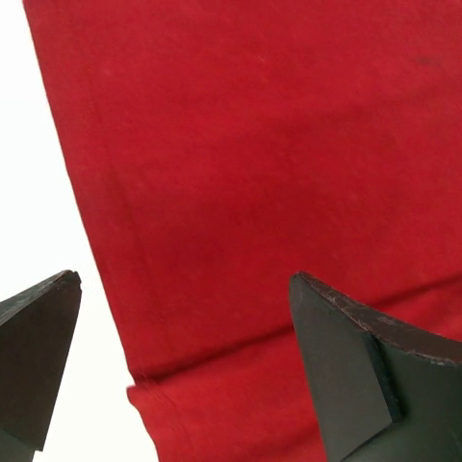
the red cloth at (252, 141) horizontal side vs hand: Right.
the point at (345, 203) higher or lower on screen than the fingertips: Higher.
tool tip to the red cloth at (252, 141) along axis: 10.5 cm.
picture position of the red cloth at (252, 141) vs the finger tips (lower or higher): Higher.
